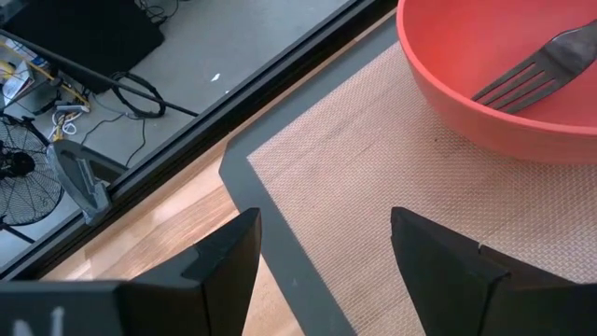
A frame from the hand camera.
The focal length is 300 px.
To line the hand up with the metal fork at pixel (536, 69), how far left or right, and how far up or down? Say it as you would aloud.
=> right by twelve centimetres, up by five centimetres
To line the hand up with the black frame rail at pixel (280, 66), how far left or right, and how far up or down? Say it as you would aloud.
=> left by three centimetres, up by five centimetres
What depth would a depth sensor at the camera report for the metal fork at pixel (536, 69)? Say it as you would aloud.
=> sixteen centimetres
Along the viewing direction, how far away is the black frame rail at pixel (280, 66)? Say it as you would aloud.
=> twenty-five centimetres
